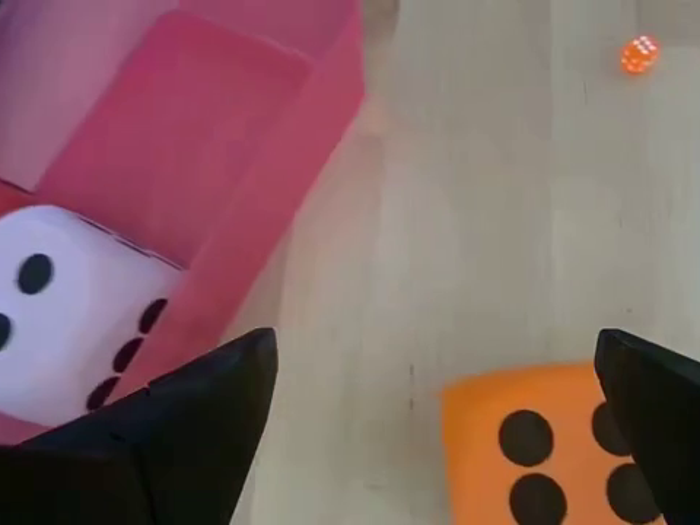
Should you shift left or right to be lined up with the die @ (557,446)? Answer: right
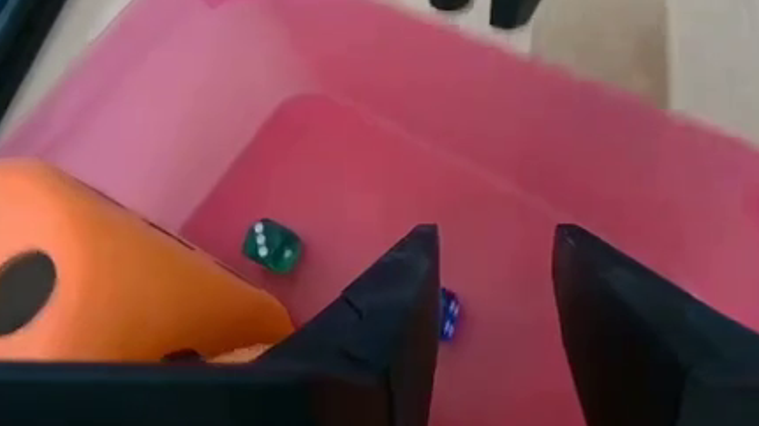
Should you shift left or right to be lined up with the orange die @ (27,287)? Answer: left
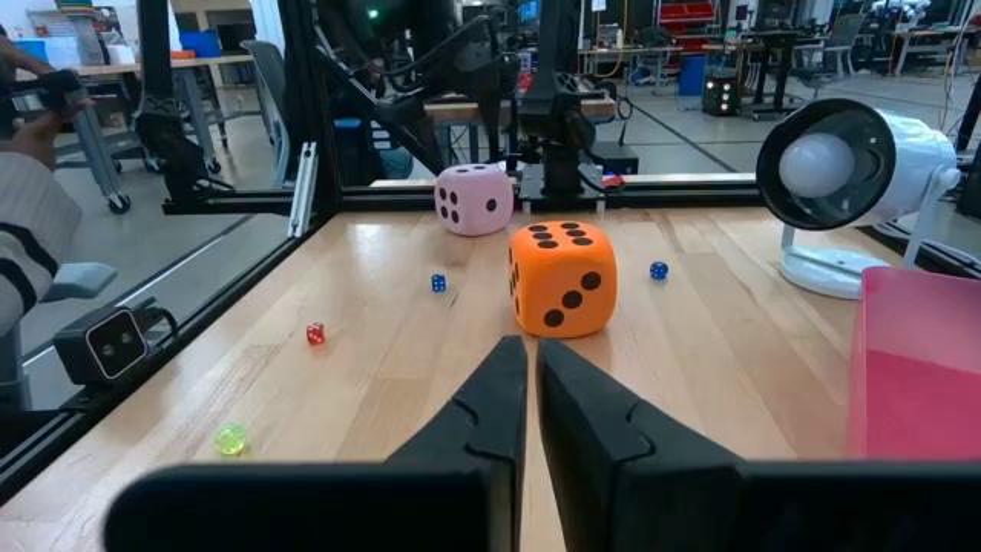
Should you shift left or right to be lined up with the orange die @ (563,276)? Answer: right
